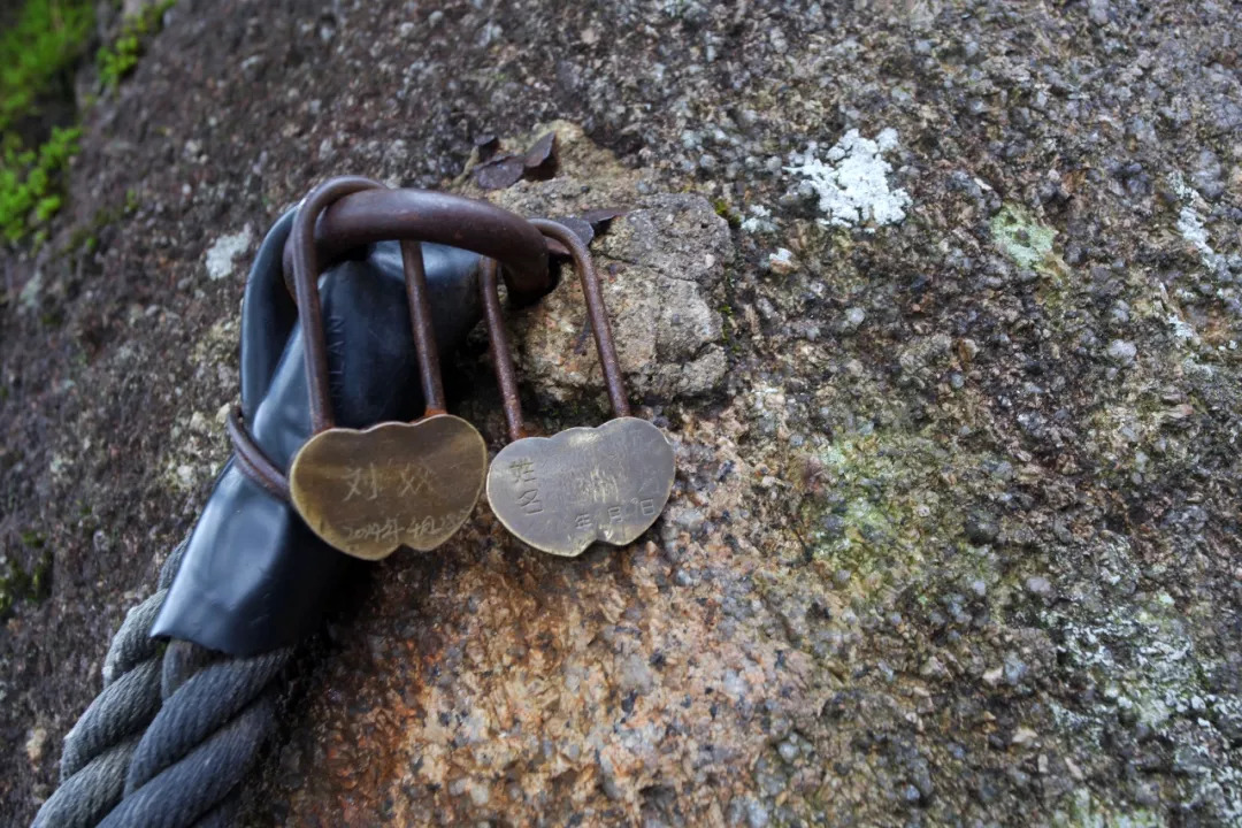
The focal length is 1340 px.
To grasp the black rubber wrapping at [372, 386], the gripper must open about 5 cm.
The real width of the brass padlock at [386, 454] is roughly 5 cm.
The estimated length of the brass padlock at [386, 454] is 9 cm.
The distance between the lens and the rusty metal loop at [436, 228] is 36 cm.
